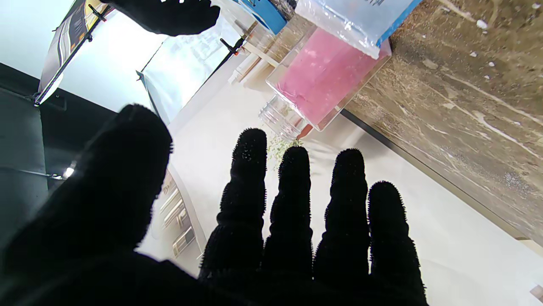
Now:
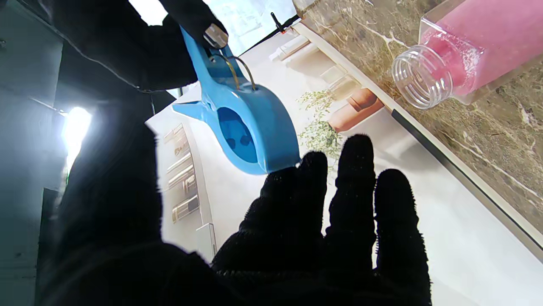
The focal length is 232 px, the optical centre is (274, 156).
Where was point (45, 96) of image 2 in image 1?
[36, 165]
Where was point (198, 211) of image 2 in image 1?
[195, 240]
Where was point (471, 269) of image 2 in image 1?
[428, 234]
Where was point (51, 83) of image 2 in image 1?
[38, 151]
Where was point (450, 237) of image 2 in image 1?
[407, 210]
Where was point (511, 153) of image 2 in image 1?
[413, 137]
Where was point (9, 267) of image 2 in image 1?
out of view
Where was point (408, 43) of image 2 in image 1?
hidden
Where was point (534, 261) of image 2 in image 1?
[477, 215]
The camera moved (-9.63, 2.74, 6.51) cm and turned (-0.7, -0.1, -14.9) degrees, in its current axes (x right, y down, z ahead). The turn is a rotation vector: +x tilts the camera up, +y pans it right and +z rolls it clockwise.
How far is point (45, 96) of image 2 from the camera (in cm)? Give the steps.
Match in image 1: (36, 165)
Lens distortion: small
Without the rotation = (36, 165) rotated by (0.7, 0.1, 14.9) degrees = (43, 101)
Parallax in y = 101 − 96 = 5 px, too small to triangulate
Estimated depth ≈ 240.7 cm
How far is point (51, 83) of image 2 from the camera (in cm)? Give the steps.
Match in image 1: (38, 151)
Lens distortion: small
Without the rotation = (38, 151) rotated by (0.7, 0.1, 14.9) degrees = (48, 88)
Parallax in y = 88 − 83 = 5 px, too small to triangulate
Estimated depth ≈ 254.4 cm
